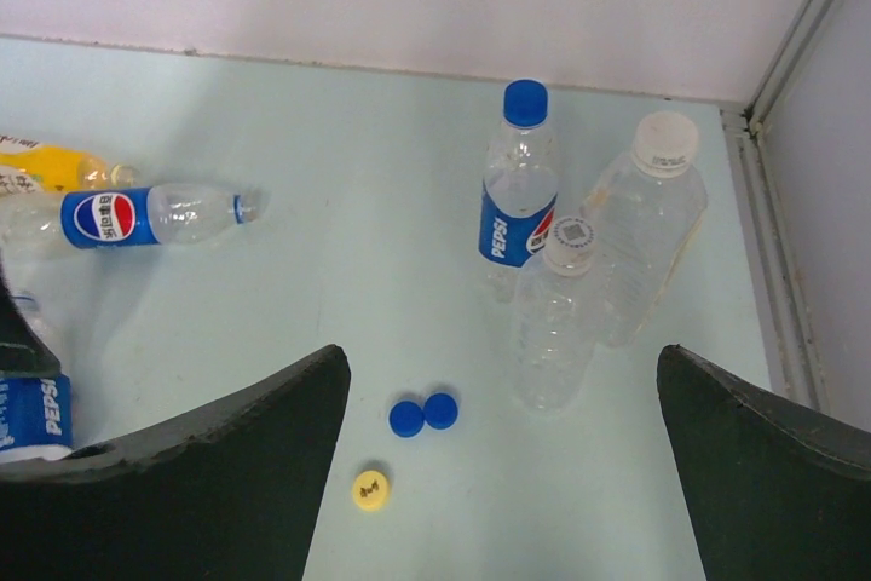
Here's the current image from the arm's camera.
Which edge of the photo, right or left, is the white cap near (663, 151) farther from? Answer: left
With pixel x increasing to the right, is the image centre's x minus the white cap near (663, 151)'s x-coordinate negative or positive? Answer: negative
